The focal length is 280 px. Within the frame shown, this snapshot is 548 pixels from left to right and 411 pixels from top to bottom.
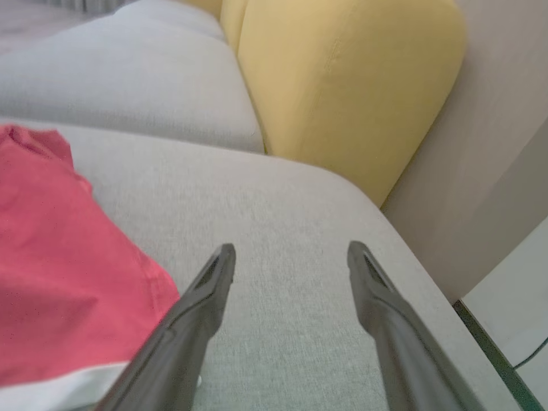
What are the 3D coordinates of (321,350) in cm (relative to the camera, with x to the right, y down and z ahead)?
(3.5, 10.7, 19.8)

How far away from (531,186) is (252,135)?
571 millimetres

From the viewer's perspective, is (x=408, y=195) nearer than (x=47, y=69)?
No

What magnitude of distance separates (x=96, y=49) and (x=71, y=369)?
29.76 inches

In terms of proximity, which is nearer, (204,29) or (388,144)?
(388,144)

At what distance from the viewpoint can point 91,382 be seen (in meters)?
0.144

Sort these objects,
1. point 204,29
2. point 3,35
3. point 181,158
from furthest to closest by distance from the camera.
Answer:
point 3,35 > point 204,29 > point 181,158

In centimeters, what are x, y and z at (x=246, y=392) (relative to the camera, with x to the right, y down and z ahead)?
(-1.7, 11.4, 16.3)

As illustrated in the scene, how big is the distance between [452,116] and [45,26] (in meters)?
2.789

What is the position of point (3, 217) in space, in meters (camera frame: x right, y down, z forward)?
(-0.165, 0.007, 0.172)

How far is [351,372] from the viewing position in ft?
0.625

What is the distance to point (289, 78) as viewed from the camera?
64.2 cm

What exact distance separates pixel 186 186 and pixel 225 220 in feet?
0.215

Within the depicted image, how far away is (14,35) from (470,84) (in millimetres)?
2483

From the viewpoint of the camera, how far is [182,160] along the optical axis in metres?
0.360

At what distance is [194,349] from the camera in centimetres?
7.3

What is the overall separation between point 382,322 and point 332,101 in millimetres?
529

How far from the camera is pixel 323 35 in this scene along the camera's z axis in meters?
0.521

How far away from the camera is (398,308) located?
7.3 cm

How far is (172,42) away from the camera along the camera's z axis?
3.116 feet

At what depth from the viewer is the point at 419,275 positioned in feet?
1.035

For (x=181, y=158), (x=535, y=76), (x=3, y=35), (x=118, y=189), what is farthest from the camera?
(x=3, y=35)

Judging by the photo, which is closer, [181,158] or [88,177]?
[88,177]
